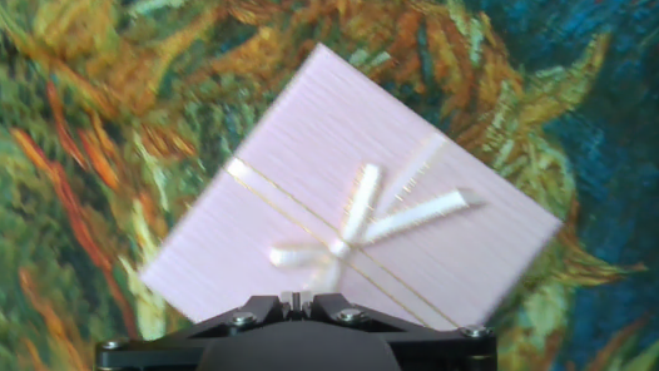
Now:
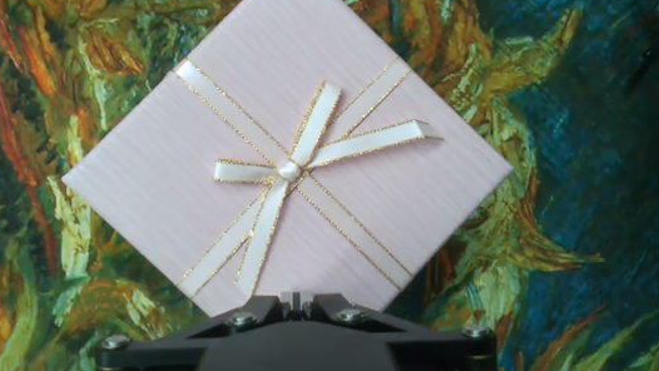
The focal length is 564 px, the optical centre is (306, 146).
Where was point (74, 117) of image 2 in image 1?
[137, 202]
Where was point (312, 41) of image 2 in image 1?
[352, 129]
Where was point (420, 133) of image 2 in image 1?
[464, 202]
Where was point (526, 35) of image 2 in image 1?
[557, 65]
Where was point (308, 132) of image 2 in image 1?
[355, 211]
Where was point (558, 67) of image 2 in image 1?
[590, 91]
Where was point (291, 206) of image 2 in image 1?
[345, 280]
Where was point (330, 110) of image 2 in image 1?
[373, 188]
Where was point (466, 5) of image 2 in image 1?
[495, 46]
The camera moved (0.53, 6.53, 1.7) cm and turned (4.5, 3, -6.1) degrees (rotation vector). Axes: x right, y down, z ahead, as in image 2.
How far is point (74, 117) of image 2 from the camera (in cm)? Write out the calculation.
Same point in image 1: (137, 202)
Lens distortion: small
Corrected for the turn = (137, 202) rotated by (-4.5, -3, 6.1) degrees = (95, 228)
Disparity in y = 228 - 117 = 111 px
Pixels from centre = 228 - 146 = 82 px
Depth = (focal length × move down - pixels from centre × move ahead) / disparity = (564 × 6.53 - 82 × 1.7) / 111 = (3682.92 - 139.4) / 111 = 3543.52 / 111 = 31.9 cm
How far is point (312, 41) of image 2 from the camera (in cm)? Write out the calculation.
Same point in image 1: (352, 129)
Lens distortion: small
Corrected for the turn = (352, 129) rotated by (-4.5, -3, 6.1) degrees = (322, 177)
Disparity in y = 177 - 41 = 136 px
Pixels from centre = 177 - 146 = 31 px
Depth = (focal length × move down - pixels from centre × move ahead) / disparity = (564 × 6.53 - 31 × 1.7) / 136 = (3682.92 - 52.7) / 136 = 3630.22 / 136 = 26.7 cm
